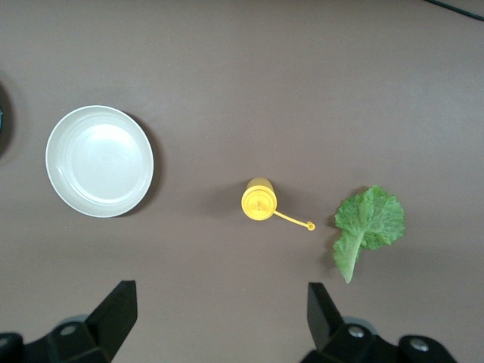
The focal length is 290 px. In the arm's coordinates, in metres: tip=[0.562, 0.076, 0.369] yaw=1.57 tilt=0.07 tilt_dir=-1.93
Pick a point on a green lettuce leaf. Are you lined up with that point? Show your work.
Green lettuce leaf: at (369, 224)
Where the gripper would land: (245, 212)
Error right in the picture ≈ 0.206 m
Error up in the picture ≈ -0.047 m
Picture right, in the arm's axes = (cos(yaw), sin(yaw)) = (cos(1.57), sin(1.57)) = (0.001, 1.000)
Picture up, in the arm's axes = (-sin(yaw), cos(yaw)) = (-1.000, 0.001)
Move = error right · picture right + error up · picture up = 0.206 · (0.001, 1.000) + (-0.047) · (-1.000, 0.001) = (0.047, 0.206) m
New position = tip + move = (0.562, 0.076) + (0.047, 0.206) = (0.609, 0.282) m
Length of the move = √(0.047² + 0.206²) = 0.211 m
Lined up (within 0.02 m)? 0.211 ≥ 0.02, so no
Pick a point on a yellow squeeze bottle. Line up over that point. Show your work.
Yellow squeeze bottle: at (259, 199)
Where the gripper would land: (245, 212)
Error right in the picture ≈ 0.019 m
Error up in the picture ≈ 0.019 m
Picture right, in the arm's axes = (cos(yaw), sin(yaw)) = (cos(1.57), sin(1.57)) = (0.001, 1.000)
Picture up, in the arm's axes = (-sin(yaw), cos(yaw)) = (-1.000, 0.001)
Move = error right · picture right + error up · picture up = 0.019 · (0.001, 1.000) + 0.019 · (-1.000, 0.001) = (-0.019, 0.019) m
New position = tip + move = (0.562, 0.076) + (-0.019, 0.019) = (0.543, 0.095) m
Length of the move = √((-0.019)² + 0.019²) = 0.027 m
Lined up to begin with (within 0.02 m)? 0.027 ≥ 0.02, so no
